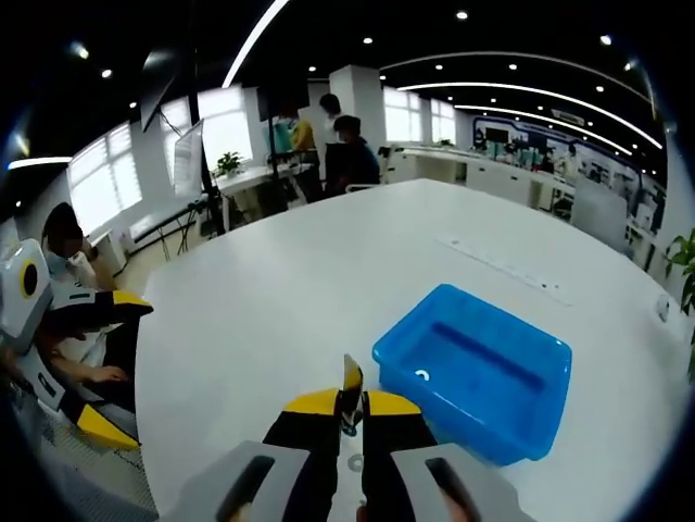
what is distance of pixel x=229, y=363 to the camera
I'd estimate 22.5 cm.
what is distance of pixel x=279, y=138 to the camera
I'd estimate 140.0 cm.
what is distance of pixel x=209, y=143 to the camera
I'd estimate 285.2 cm.
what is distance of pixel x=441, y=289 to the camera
I'd estimate 22.7 cm.
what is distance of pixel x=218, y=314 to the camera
I'd estimate 29.6 cm.
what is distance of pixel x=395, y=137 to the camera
I'd estimate 436.3 cm.
